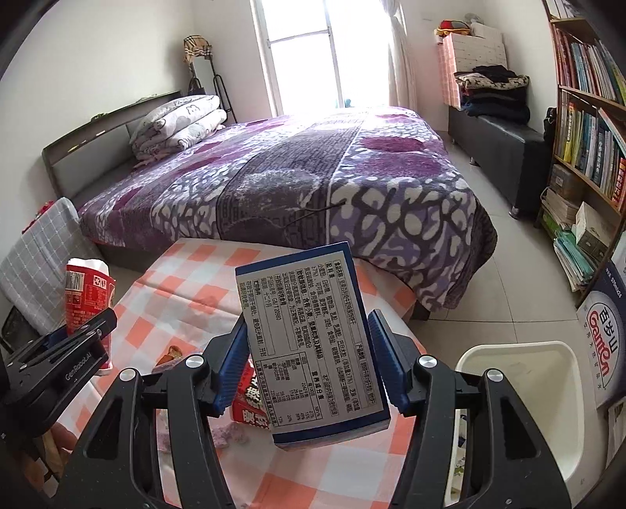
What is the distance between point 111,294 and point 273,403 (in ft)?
0.567

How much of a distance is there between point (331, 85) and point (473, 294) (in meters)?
2.320

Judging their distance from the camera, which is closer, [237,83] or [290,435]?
[290,435]

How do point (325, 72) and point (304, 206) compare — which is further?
point (325, 72)

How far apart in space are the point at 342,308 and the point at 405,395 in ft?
0.168

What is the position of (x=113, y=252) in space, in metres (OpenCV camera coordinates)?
(-1.046, -0.016, 0.944)

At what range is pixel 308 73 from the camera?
77.06 inches

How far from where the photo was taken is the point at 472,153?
1285 mm

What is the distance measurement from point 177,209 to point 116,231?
1.539ft

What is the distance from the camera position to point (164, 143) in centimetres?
131.0

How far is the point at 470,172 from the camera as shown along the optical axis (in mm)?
1256

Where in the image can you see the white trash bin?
(548, 392)

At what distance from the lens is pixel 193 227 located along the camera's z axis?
0.557 m

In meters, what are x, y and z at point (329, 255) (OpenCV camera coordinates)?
(0.008, 0.000, 0.116)

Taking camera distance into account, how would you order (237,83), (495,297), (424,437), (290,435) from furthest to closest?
(237,83), (495,297), (290,435), (424,437)

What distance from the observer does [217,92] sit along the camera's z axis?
83.06 inches

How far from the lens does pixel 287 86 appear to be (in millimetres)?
2096

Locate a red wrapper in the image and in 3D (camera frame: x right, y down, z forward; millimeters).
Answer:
(250, 407), at (-62, 152, 201)

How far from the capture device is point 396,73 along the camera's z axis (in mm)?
1576
